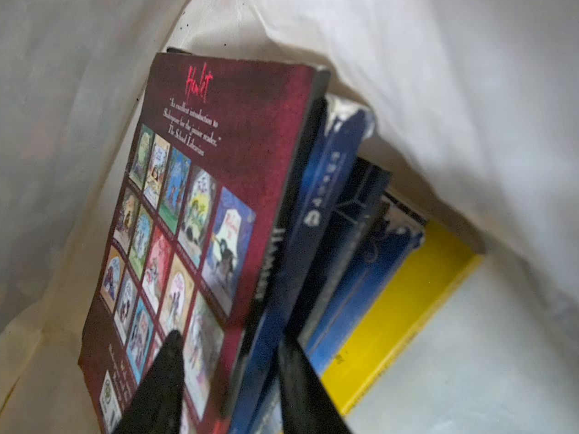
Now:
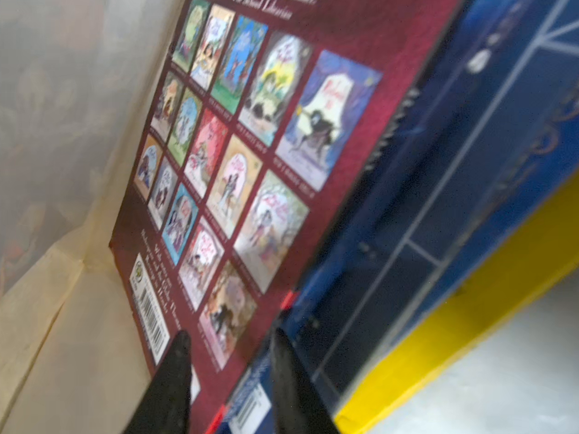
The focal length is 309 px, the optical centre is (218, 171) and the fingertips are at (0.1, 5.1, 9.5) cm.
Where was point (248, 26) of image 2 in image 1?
[179, 157]
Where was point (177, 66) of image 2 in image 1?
[133, 183]
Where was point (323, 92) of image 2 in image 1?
[225, 223]
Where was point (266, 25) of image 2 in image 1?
[190, 158]
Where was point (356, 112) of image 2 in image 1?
[244, 245]
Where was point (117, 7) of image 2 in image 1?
[77, 121]
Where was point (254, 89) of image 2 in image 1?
[186, 213]
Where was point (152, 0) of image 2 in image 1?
[107, 112]
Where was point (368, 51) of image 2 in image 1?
[247, 192]
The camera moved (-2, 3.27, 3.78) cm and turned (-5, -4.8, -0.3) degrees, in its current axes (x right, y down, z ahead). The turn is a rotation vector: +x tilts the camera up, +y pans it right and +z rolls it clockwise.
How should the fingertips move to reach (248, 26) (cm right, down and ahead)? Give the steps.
Match in image 1: (179, 157)
Lens distortion: small, but non-square pixels can throw off triangulation
Estimated depth ≈ 11.8 cm
Right of the camera ≈ 1.1 cm
Down from the camera ≈ -5.1 cm
From the fingertips = (right, down, depth) - fingertips = (1.1, -5.1, 11.8) - (0.1, 5.1, 9.5) = (1.0, -10.2, 2.3) cm
Between the fingers? no
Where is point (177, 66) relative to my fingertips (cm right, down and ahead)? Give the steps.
Match in image 1: (133, 183)
Lens distortion: small, but non-square pixels can throw off triangulation
Estimated depth ≈ 16.3 cm
Right of the camera ≈ -2.2 cm
Down from the camera ≈ -5.2 cm
From the fingertips = (right, down, depth) - fingertips = (-2.2, -5.2, 16.3) - (0.1, 5.1, 9.5) = (-2.3, -10.3, 6.8) cm
Between the fingers? no
